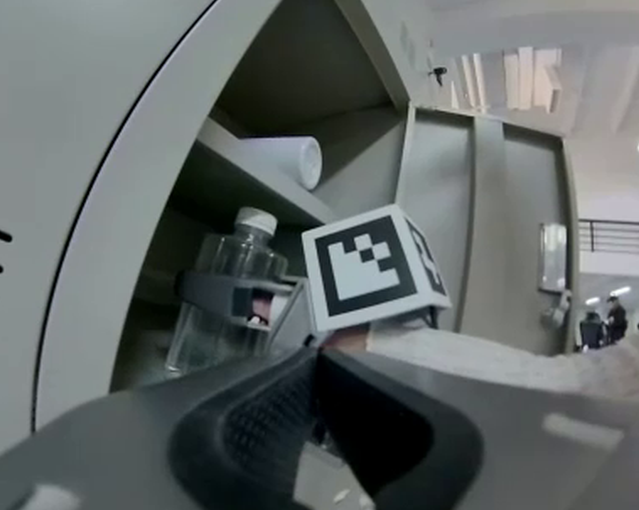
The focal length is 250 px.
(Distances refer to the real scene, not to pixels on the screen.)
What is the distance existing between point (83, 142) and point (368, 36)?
1.031 feet

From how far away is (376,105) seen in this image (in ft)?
1.230

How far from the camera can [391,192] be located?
0.330m

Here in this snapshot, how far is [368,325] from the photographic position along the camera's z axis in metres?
0.154

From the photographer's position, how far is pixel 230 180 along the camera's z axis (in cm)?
22.0

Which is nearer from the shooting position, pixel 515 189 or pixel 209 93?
pixel 209 93

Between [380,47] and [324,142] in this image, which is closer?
[380,47]

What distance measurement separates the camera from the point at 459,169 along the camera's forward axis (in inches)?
12.14

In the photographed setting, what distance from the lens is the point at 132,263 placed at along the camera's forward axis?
0.088 meters

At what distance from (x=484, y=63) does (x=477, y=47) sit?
3362 millimetres

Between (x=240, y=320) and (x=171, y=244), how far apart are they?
15.02 inches

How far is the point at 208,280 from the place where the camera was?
0.580 ft

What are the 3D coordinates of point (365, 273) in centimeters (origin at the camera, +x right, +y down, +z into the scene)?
(2.5, 1.1, 14.1)

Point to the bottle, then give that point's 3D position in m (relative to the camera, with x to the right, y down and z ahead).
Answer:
(213,295), at (-0.075, 0.030, 0.173)

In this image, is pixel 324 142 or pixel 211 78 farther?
pixel 324 142

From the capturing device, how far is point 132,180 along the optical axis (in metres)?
0.082

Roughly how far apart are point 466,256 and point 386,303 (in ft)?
0.686

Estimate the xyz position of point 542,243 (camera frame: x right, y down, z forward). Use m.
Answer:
(0.287, -0.007, 0.271)
